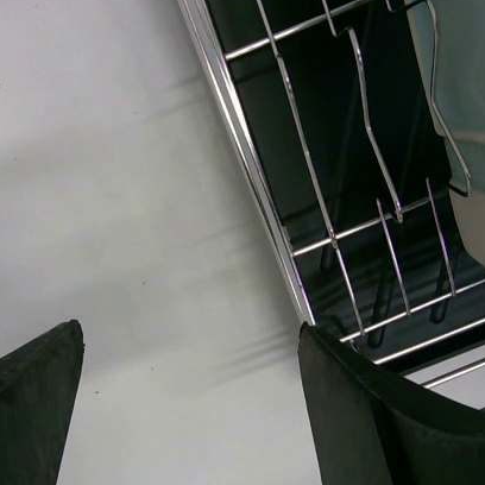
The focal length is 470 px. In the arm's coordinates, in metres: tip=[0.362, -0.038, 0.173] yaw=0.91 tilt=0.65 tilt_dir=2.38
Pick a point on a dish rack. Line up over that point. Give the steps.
Dish rack: pixel (314, 75)
Going straight down, the gripper lands at: (182, 250)
Offset right in the image ≈ 0.078 m
Offset up in the image ≈ 0.104 m
Image right, in the arm's axes = (cos(yaw), sin(yaw)) = (cos(0.91), sin(0.91)) = (0.614, 0.790)
Image up, in the arm's axes = (-sin(yaw), cos(yaw)) = (-0.790, 0.614)
Move = offset right · image right + offset up · image up = 0.078 · (0.614, 0.790) + 0.104 · (-0.790, 0.614) = (-0.034, 0.125) m
Target = tip + move = (0.362, -0.038) + (-0.034, 0.125) = (0.328, 0.087) m
Distance to move = √((-0.034)² + 0.125²) = 0.130 m
Lined up already (within 0.02 m)? 0.130 ≥ 0.02, so no
